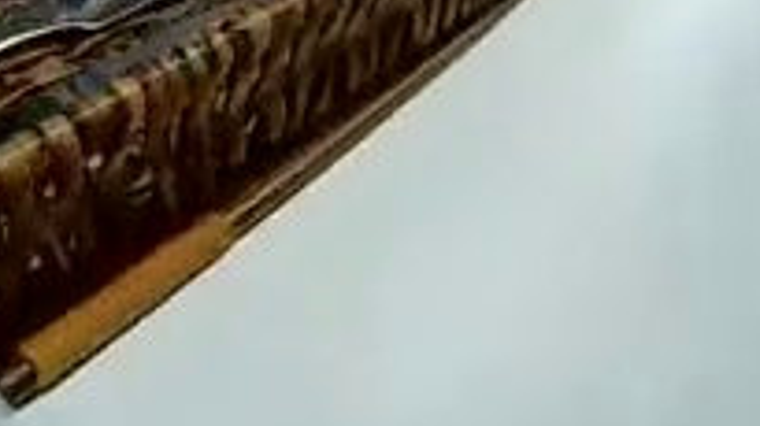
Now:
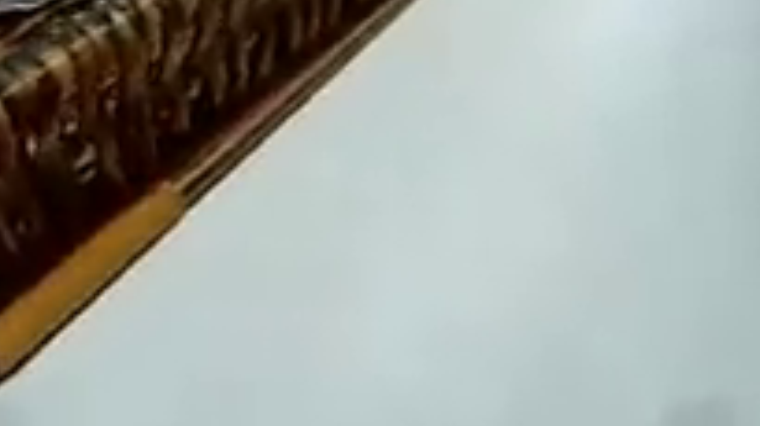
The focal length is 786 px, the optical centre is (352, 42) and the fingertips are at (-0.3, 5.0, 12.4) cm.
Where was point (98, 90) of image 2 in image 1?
[165, 120]
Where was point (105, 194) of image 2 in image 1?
[158, 219]
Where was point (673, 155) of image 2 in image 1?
[708, 215]
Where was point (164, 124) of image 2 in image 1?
[223, 156]
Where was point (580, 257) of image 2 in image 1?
[611, 309]
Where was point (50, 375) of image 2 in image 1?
[86, 393]
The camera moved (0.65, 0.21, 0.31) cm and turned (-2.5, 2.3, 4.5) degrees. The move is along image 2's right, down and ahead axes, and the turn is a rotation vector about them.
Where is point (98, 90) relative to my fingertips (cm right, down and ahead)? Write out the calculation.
Same point in image 1: (165, 120)
Lens distortion: too large to triangulate
Estimated depth ≈ 13.0 cm
Right of the camera ≈ -4.4 cm
Down from the camera ≈ 0.8 cm
From the fingertips = (right, down, depth) - fingertips = (-4.4, 0.8, 13.0) - (-0.3, 5.0, 12.4) = (-4.1, -4.2, 0.6) cm
Would closing now pinch that exact spot? no
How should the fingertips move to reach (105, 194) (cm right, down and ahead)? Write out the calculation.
Same point in image 1: (158, 219)
Lens distortion: too large to triangulate
Estimated depth ≈ 15.0 cm
Right of the camera ≈ -5.0 cm
Down from the camera ≈ 3.0 cm
From the fingertips = (right, down, depth) - fingertips = (-5.0, 3.0, 15.0) - (-0.3, 5.0, 12.4) = (-4.7, -2.0, 2.6) cm
Would closing now pinch that exact spot? no
